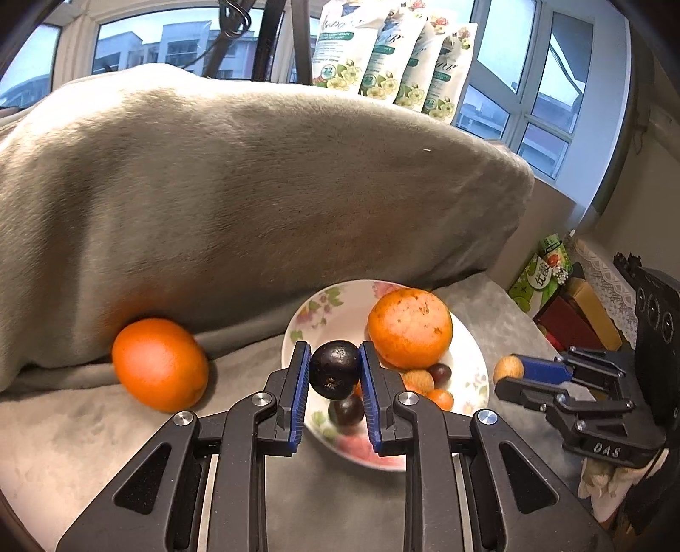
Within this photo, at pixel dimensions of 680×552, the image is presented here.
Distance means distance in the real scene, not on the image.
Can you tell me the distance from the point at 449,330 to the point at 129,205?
0.23 metres

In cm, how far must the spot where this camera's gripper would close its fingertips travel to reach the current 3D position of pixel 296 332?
7.4

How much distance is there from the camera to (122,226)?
99 mm

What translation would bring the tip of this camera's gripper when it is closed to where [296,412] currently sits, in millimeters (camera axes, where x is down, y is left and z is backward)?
(7, 12, 56)

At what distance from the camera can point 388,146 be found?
15.5cm

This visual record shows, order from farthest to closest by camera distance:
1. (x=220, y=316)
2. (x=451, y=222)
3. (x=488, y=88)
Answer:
1. (x=488, y=88)
2. (x=451, y=222)
3. (x=220, y=316)

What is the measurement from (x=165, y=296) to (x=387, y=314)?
0.16m

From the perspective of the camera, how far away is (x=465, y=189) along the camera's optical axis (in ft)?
0.73

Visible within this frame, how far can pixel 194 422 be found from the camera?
6.4 centimetres

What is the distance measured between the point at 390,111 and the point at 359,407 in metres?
0.20

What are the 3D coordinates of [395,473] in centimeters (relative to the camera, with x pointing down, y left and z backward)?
(13.9, -4.4, -15.0)

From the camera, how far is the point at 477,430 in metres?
0.06

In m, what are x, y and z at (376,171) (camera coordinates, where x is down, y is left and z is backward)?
(-0.075, -0.028, -0.164)

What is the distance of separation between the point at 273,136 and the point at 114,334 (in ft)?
0.55

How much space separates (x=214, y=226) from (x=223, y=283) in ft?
0.15

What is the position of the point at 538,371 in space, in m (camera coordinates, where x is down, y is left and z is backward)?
(0.068, -0.155, -0.146)

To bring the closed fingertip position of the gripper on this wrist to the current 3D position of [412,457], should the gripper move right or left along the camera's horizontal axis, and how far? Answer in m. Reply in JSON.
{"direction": "right", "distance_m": 0.021}

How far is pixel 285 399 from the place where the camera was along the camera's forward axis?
79 mm

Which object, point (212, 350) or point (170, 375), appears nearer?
point (170, 375)

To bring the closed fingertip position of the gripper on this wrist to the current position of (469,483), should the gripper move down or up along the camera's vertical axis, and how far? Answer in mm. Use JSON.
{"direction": "down", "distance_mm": 26}

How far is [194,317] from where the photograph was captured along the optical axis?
0.552 ft

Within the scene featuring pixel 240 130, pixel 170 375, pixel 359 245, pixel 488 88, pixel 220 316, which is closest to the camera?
pixel 240 130

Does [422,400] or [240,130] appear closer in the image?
[422,400]

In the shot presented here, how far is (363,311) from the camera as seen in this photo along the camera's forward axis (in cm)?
24.7

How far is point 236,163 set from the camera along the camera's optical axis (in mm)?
110

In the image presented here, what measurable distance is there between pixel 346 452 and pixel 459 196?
24.0 cm

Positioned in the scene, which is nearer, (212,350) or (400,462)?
(400,462)
